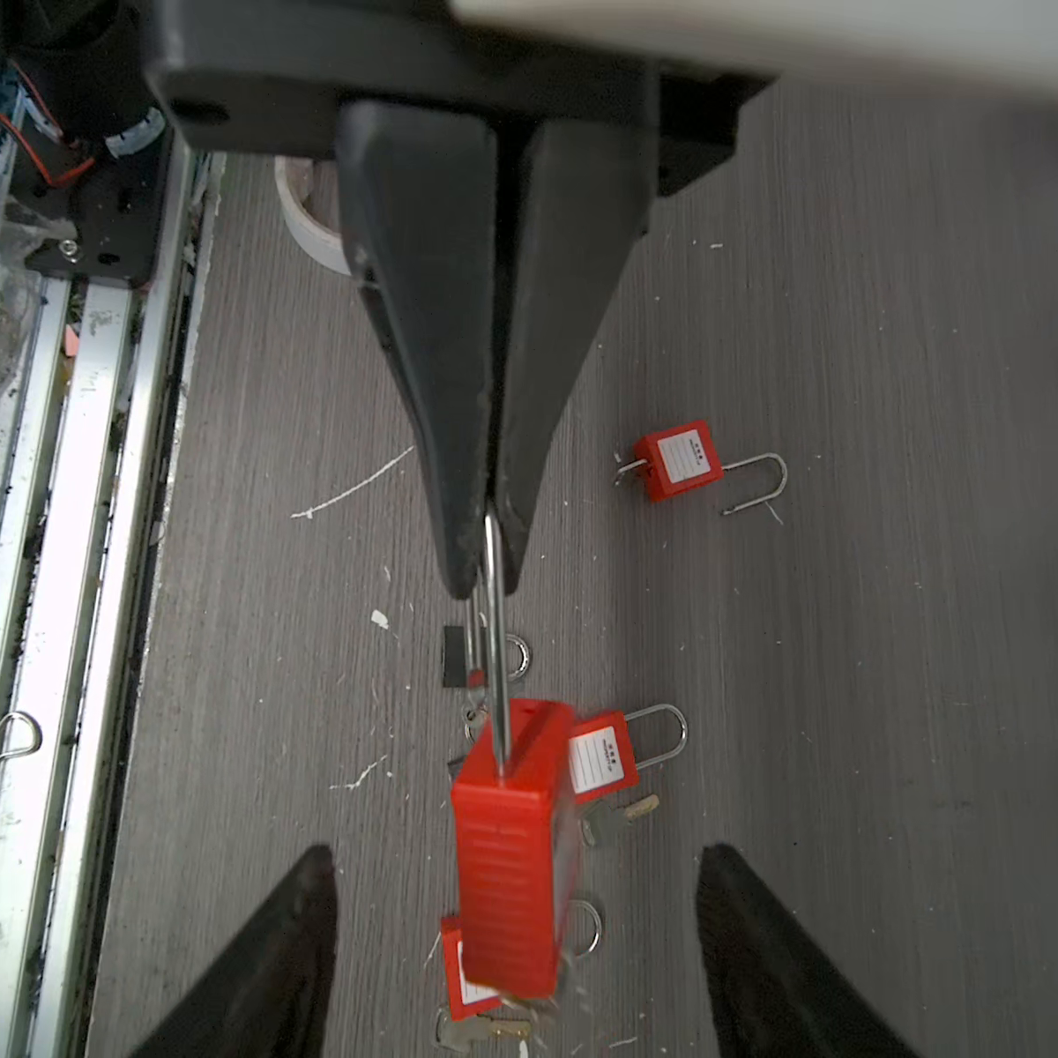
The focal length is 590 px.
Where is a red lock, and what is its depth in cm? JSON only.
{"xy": [517, 821], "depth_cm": 11.8}
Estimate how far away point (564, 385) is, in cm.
10.7
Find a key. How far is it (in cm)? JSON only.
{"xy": [605, 821], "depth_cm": 34.9}
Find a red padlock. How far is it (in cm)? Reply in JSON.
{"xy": [599, 747], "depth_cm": 33.5}
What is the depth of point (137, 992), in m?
0.28
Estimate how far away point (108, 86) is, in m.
0.30
